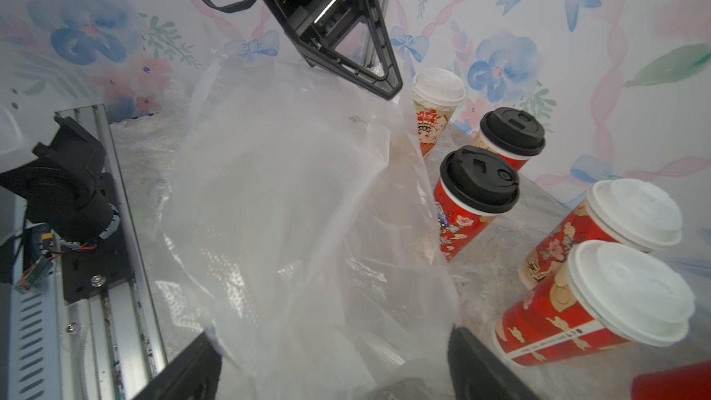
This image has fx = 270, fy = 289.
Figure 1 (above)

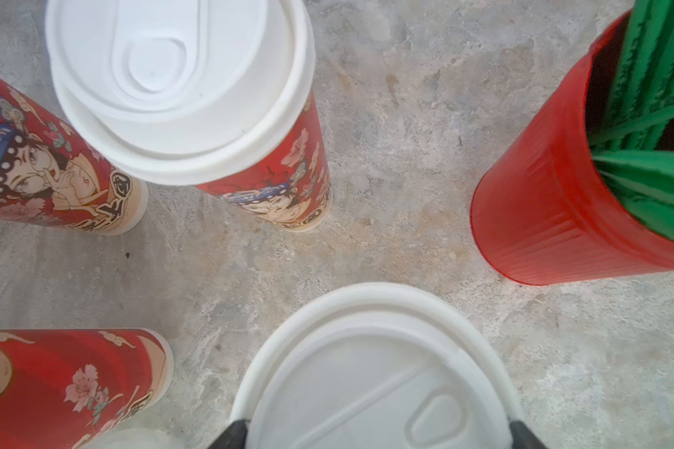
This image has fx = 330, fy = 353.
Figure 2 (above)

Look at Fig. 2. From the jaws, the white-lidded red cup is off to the left as seen in the photo.
